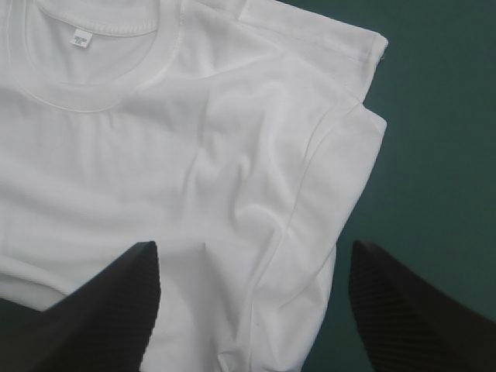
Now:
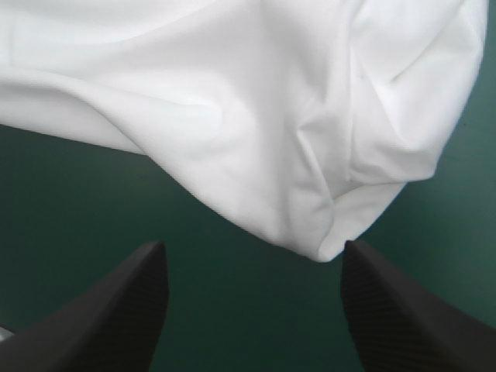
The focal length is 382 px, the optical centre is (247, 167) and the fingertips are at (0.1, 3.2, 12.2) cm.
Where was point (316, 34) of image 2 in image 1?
[232, 281]
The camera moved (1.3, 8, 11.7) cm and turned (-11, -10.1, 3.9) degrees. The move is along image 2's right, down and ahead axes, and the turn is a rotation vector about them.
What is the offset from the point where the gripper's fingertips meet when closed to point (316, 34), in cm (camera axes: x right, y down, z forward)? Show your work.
Same point in image 1: (232, 281)
Lens distortion: small
Corrected for the turn = (232, 281) rotated by (11, 10.1, -3.9) degrees = (304, 204)
Disparity in y = 204 - 34 = 170 px
Pixels from centre = 204 - 167 = 37 px
Depth = (focal length * move down - pixels from centre * move ahead) / disparity = (382 * 8 - 37 * 11.7) / 170 = (3056 - 432.9) / 170 = 2623.1 / 170 = 15.4 cm
Right of the camera = (x - centre x) * depth / focal length = (316 - 247) * 15.4 / 382 = 2.8 cm
Down from the camera = (y - centre y) * depth / focal length = (34 - 167) * 15.4 / 382 = -5.4 cm
Offset = (right, down, depth) - fingertips = (2.8, -5.4, 15.4) - (0.1, 3.2, 12.2) = (2.7, -8.6, 3.2) cm
Between the fingers? no
